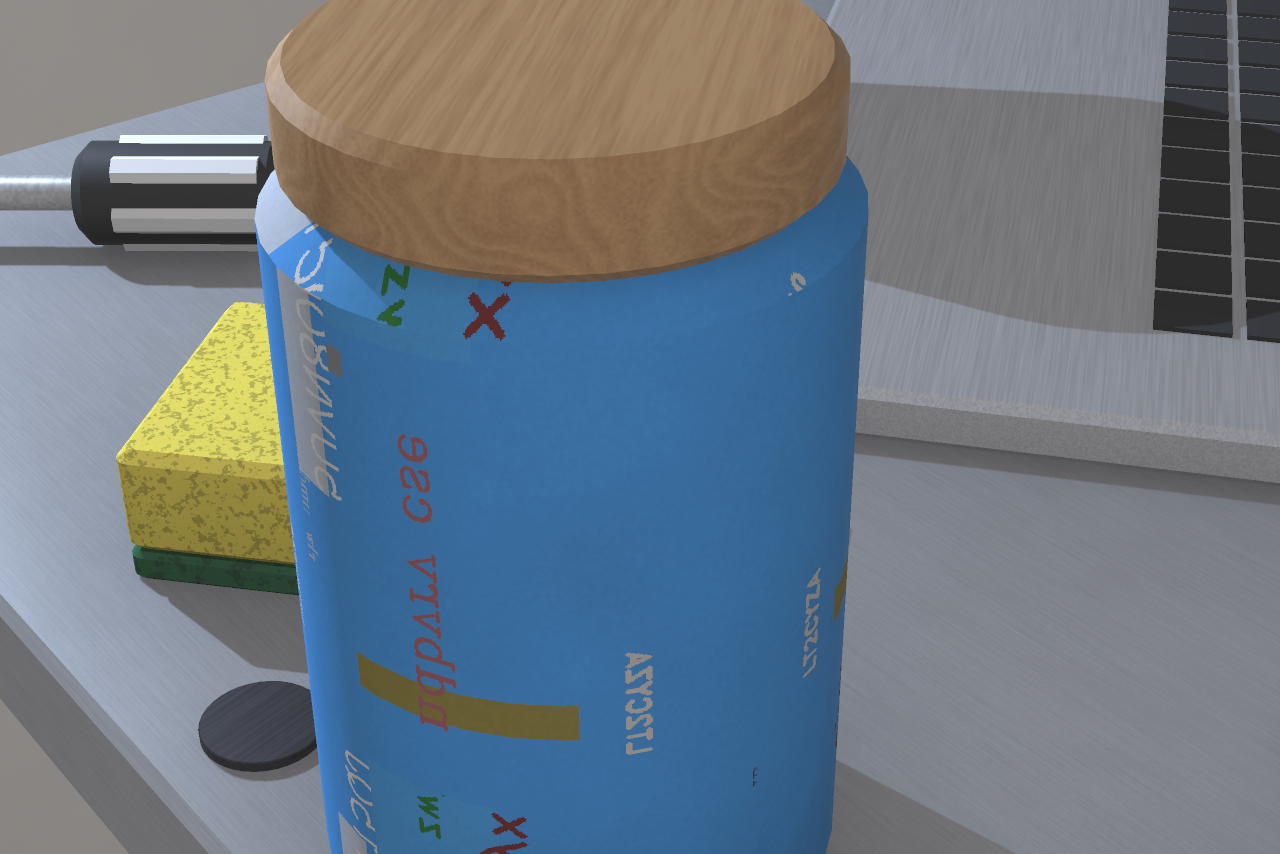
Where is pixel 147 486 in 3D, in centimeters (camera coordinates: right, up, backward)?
(-8.7, -1.0, -35.7)

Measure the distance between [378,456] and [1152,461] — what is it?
203 millimetres

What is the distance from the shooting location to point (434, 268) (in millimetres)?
225

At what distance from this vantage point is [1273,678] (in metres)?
0.343

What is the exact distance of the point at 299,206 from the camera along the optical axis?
23.6 cm

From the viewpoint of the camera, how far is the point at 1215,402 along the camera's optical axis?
39.6 cm

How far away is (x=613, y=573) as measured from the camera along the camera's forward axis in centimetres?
24.0

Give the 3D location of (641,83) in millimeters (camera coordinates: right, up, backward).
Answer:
(0, 40, -234)

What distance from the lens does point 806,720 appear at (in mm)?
274

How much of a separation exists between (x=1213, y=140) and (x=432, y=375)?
1.061ft

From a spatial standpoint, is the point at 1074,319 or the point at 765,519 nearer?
the point at 765,519

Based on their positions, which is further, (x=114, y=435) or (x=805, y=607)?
(x=114, y=435)

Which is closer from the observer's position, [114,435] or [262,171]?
[114,435]

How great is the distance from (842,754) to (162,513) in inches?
5.01

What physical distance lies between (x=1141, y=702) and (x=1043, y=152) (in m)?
0.195

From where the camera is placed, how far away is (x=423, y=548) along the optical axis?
24.2cm

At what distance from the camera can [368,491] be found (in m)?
0.243

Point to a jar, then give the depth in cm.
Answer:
(567, 417), 22.8 cm
